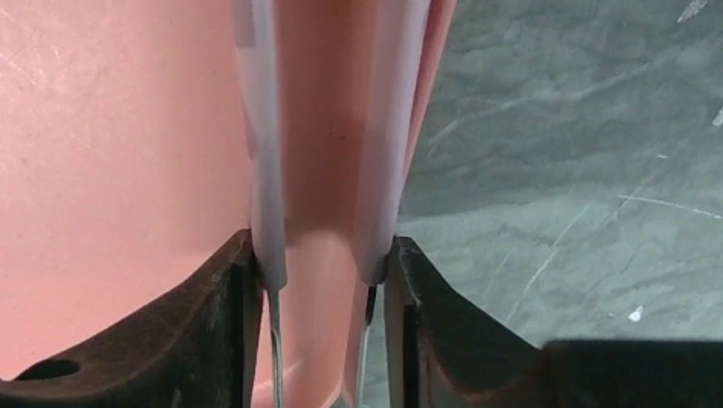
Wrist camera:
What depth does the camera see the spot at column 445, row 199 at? Approx. 16.1 cm
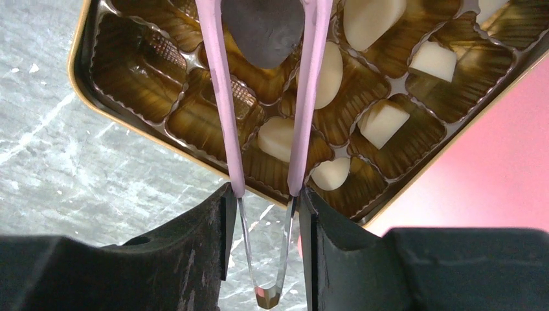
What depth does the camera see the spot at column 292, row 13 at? Approx. 12.1 cm
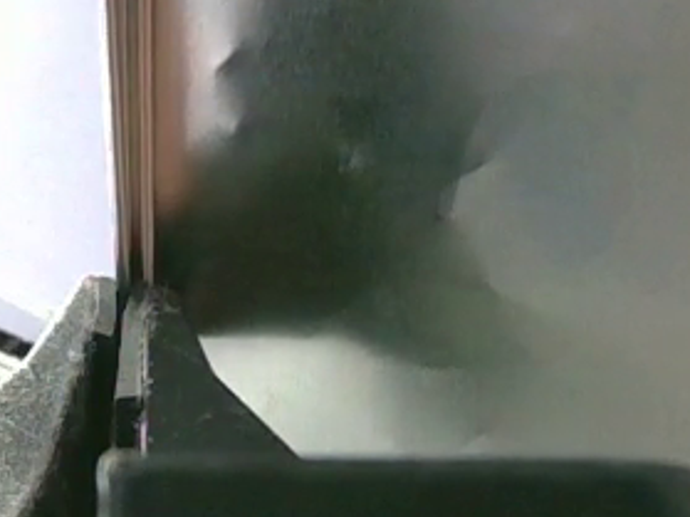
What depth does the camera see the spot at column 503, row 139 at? Approx. 15.2 cm
